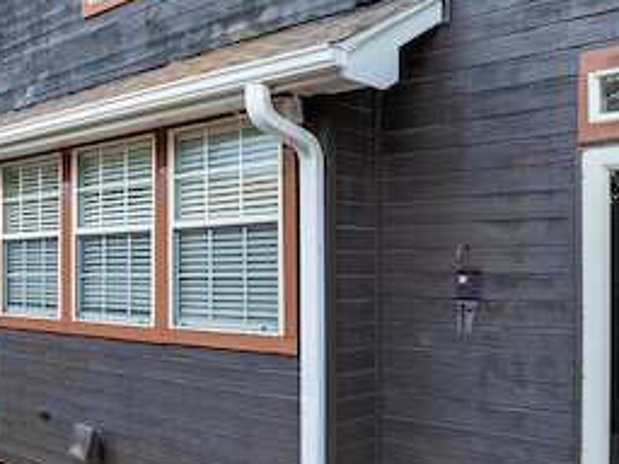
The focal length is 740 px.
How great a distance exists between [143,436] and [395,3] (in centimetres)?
263

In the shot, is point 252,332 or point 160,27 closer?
point 252,332

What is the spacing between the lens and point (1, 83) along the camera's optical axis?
6.29 m

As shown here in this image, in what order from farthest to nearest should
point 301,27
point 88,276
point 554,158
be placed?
point 88,276 → point 301,27 → point 554,158

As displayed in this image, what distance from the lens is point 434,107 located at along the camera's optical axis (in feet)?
11.7

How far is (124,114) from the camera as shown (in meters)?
3.78

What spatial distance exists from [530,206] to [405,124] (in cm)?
75

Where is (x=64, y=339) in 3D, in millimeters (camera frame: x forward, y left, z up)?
(4730, 1627, -714)

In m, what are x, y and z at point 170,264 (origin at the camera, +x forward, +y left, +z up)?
(4.08, 0.78, -0.19)

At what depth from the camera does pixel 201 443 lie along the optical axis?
12.5ft

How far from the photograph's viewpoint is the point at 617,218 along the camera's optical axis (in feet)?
9.92

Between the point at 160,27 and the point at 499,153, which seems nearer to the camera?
the point at 499,153

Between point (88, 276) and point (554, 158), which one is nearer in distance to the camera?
point (554, 158)

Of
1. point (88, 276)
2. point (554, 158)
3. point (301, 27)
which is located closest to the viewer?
point (554, 158)

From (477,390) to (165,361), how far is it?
1.70 metres

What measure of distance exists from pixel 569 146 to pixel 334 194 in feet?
3.25

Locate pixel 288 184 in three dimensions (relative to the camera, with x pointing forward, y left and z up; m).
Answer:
(3.58, 0.11, 0.21)

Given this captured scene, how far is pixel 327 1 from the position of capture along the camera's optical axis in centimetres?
394

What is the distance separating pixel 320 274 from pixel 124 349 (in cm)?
157

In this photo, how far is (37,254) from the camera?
5.04 metres

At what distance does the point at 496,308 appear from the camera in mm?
3295

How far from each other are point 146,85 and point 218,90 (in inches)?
26.1

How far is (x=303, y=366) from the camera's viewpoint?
334cm
